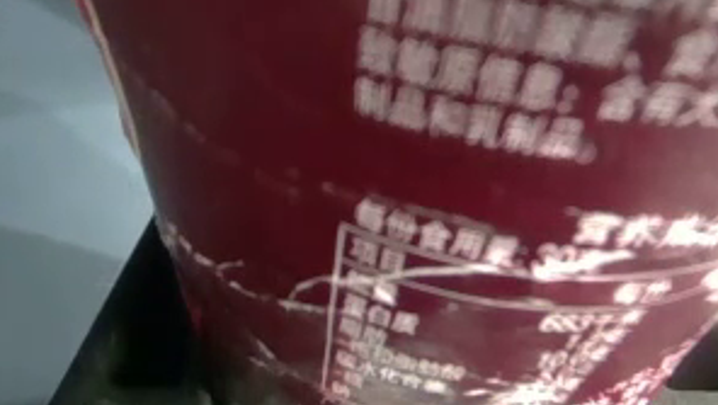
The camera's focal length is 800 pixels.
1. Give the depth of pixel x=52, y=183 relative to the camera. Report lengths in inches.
9.7 in.
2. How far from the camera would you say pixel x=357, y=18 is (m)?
0.040 m.
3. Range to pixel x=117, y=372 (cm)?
8.1 cm.
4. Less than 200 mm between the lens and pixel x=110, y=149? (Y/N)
N.
